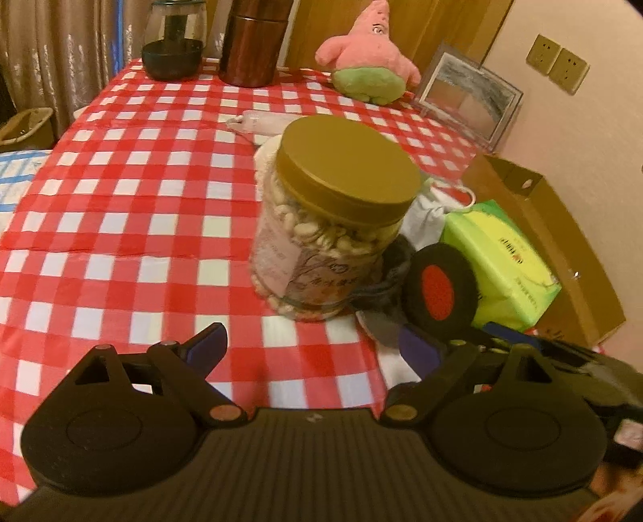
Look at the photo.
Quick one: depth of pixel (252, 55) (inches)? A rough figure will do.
approximately 17 inches
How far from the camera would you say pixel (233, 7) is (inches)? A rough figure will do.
approximately 15 inches
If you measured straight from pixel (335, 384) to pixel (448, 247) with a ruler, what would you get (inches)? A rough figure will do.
approximately 6 inches
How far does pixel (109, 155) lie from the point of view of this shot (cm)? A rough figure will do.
approximately 30 centimetres
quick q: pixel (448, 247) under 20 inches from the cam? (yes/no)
yes
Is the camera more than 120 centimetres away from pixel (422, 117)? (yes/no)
no
